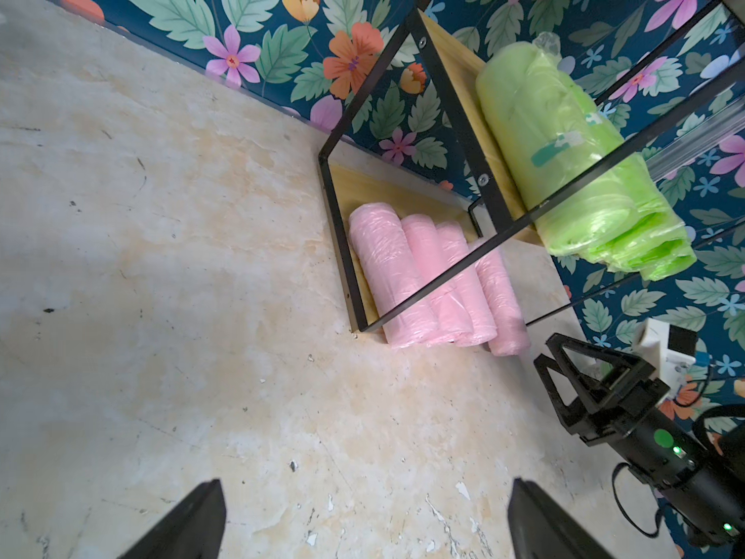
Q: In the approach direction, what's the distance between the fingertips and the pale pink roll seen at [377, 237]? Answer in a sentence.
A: Projected onto the approach axis, the distance from the fingertips to the pale pink roll seen at [377, 237] comes to 26.3 centimeters.
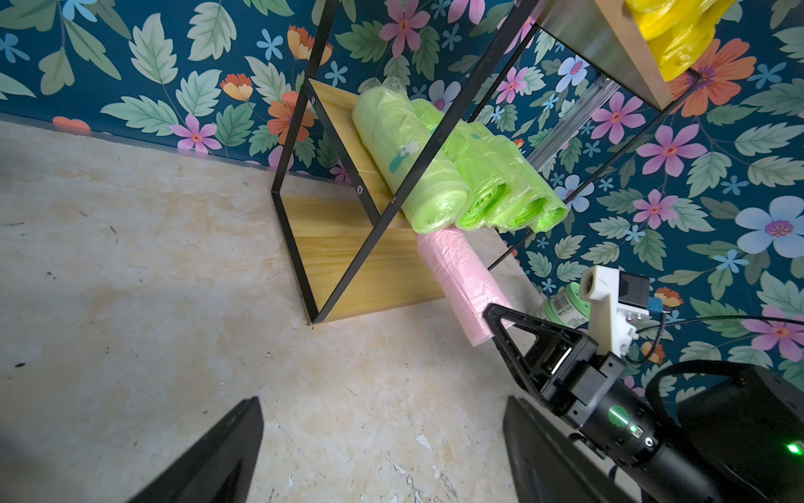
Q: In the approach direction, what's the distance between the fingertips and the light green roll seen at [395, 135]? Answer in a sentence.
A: Projected onto the approach axis, the distance from the fingertips to the light green roll seen at [395, 135] comes to 19.0 centimeters.
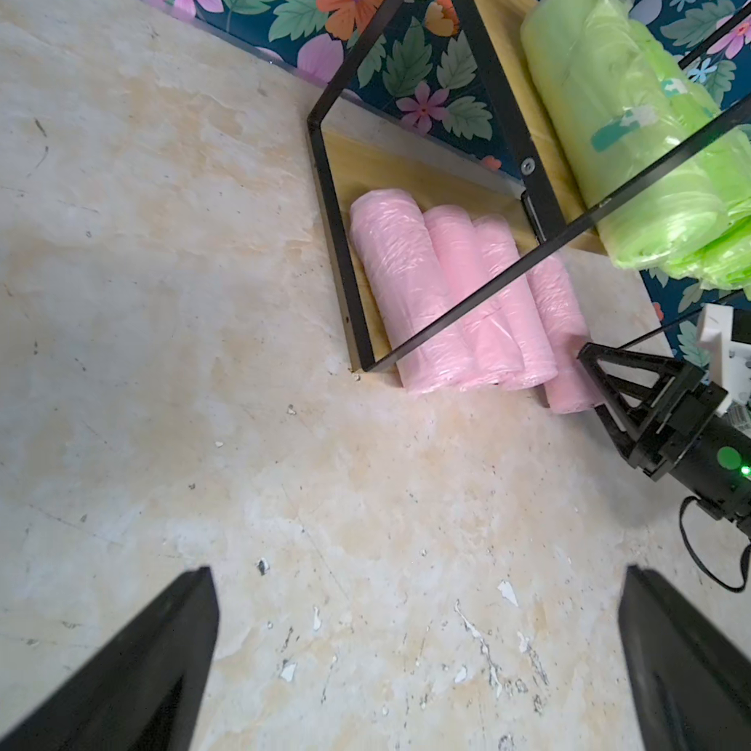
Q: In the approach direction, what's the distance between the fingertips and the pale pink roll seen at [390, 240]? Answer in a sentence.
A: Projected onto the approach axis, the distance from the fingertips to the pale pink roll seen at [390, 240] comes to 26.1 centimeters.
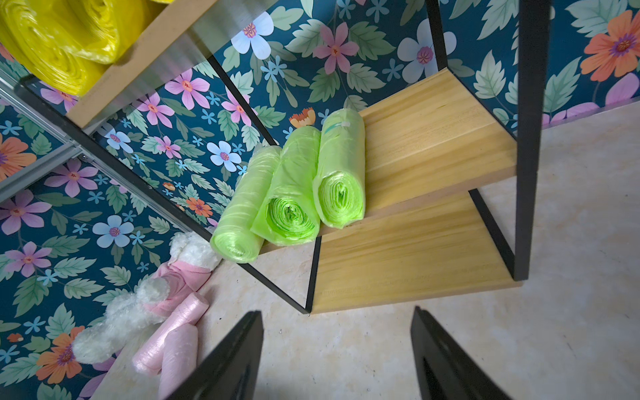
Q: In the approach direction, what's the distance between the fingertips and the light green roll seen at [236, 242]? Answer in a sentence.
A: Projected onto the approach axis, the distance from the fingertips to the light green roll seen at [236, 242] comes to 10.8 centimeters.
